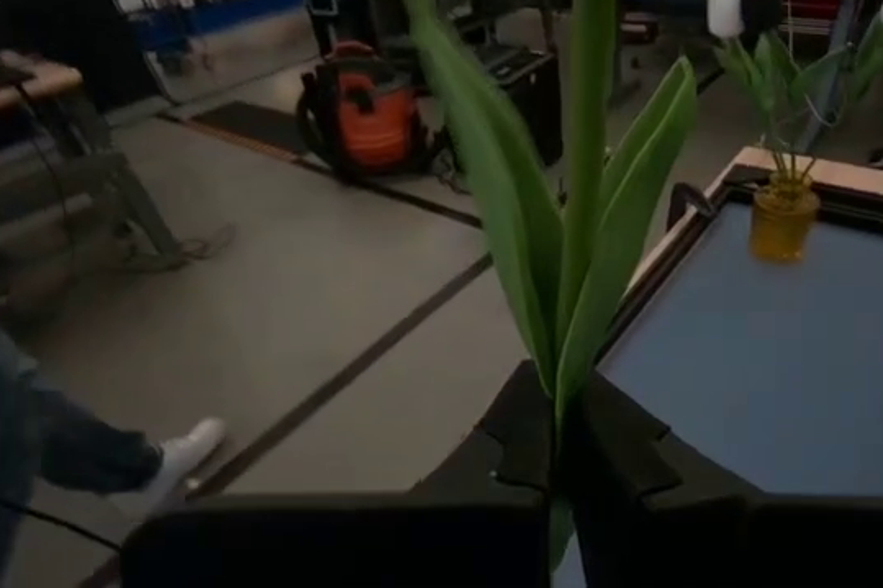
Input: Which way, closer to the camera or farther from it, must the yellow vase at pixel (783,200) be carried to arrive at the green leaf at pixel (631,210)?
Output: Closer.
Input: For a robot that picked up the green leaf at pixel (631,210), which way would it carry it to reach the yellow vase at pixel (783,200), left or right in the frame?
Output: Right.
